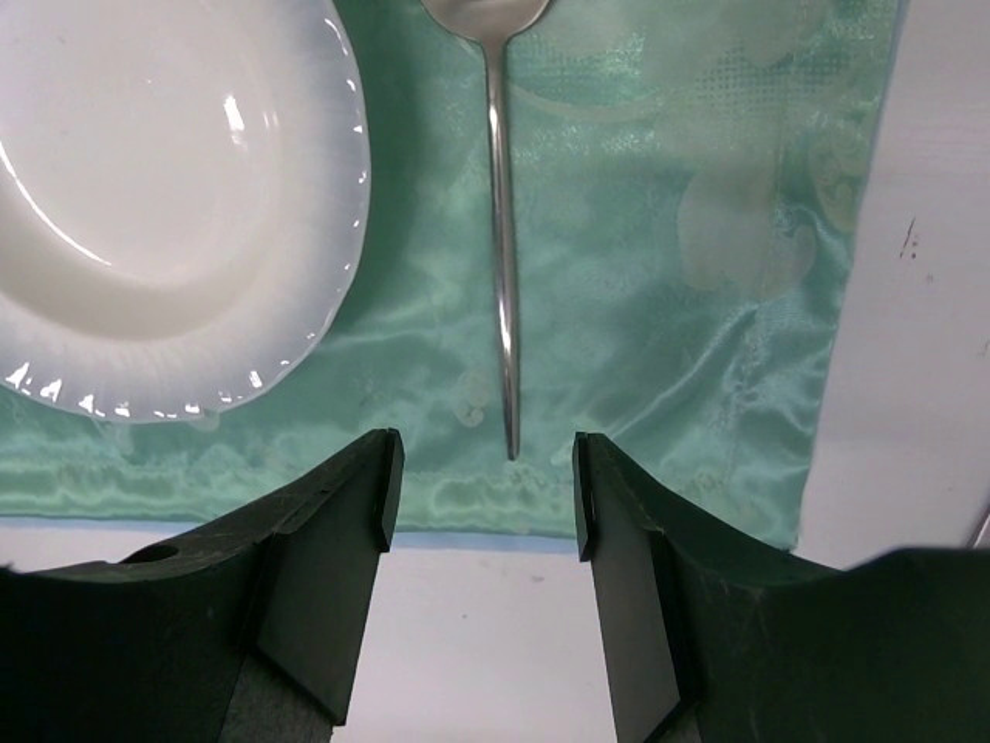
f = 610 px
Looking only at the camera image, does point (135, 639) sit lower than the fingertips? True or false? True.
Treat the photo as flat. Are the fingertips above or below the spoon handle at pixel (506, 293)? Below.
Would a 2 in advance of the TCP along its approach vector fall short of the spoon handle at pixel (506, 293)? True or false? True.
